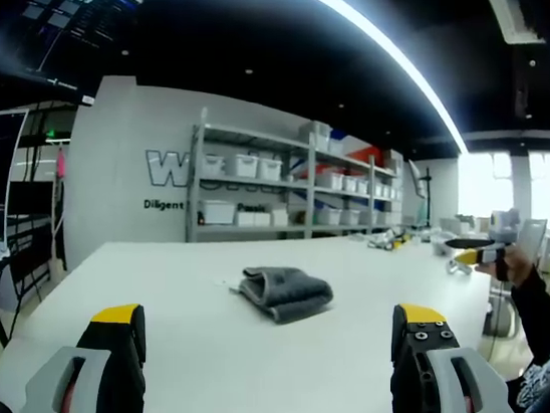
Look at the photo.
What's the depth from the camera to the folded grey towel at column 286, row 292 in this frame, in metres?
0.399
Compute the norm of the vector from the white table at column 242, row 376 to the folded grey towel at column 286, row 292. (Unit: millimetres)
206
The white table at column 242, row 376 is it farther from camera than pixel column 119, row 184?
nope
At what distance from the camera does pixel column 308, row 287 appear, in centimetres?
42.3
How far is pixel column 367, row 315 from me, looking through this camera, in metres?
0.388
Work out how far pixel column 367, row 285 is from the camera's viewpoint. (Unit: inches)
22.3
